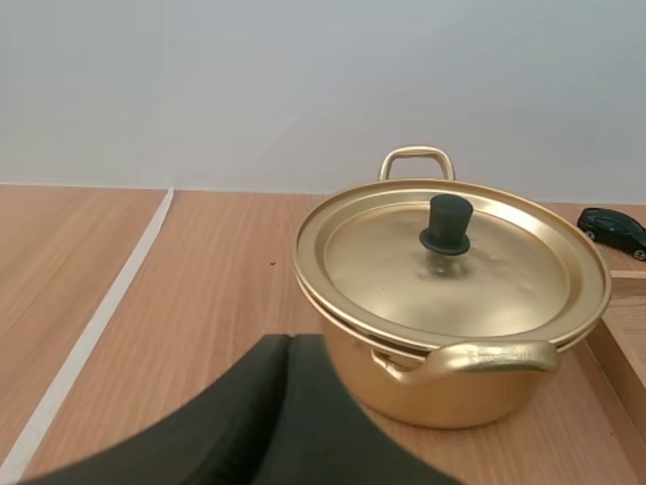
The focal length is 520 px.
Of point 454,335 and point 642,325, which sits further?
point 642,325

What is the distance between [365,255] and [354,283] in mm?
23

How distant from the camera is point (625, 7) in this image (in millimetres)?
396

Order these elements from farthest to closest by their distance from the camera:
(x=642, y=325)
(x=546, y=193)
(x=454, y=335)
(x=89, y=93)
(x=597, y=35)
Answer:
1. (x=546, y=193)
2. (x=89, y=93)
3. (x=597, y=35)
4. (x=642, y=325)
5. (x=454, y=335)

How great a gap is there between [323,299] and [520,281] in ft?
0.331

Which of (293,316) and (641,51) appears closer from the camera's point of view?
(293,316)

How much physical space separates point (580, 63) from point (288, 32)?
0.247 meters

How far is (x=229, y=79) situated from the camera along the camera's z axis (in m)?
0.442

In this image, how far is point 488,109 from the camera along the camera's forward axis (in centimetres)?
44.8

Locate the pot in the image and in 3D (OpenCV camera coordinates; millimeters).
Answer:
(453, 323), at (60, 37, 237)

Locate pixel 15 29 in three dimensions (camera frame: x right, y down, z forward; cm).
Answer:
(-25.1, -17.4, 42.6)

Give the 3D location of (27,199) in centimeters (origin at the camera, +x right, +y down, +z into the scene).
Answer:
(-26.8, -4.0, 48.0)

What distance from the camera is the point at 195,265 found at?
39.6 centimetres

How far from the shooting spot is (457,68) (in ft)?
1.408

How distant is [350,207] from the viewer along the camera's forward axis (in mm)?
330

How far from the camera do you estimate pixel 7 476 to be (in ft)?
0.820

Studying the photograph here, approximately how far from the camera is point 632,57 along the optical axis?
41.7cm

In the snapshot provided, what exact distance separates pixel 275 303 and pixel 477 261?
148 mm
